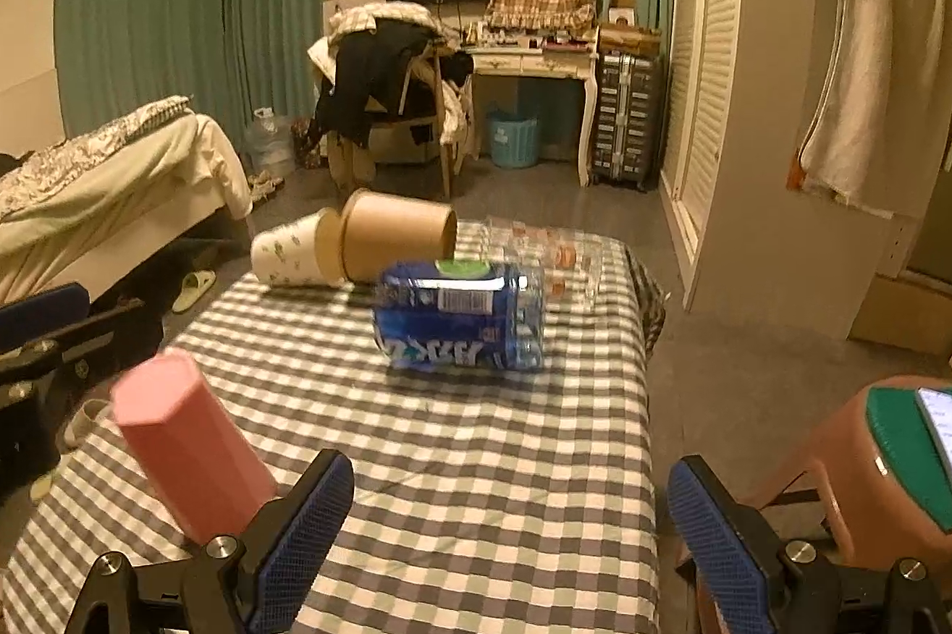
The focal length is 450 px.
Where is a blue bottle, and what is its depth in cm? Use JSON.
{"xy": [478, 314], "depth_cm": 27.7}
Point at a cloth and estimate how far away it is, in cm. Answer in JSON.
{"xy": [474, 631], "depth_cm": 16.5}
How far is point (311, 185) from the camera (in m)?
2.250
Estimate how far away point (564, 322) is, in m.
0.360
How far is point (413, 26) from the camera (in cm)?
138.5
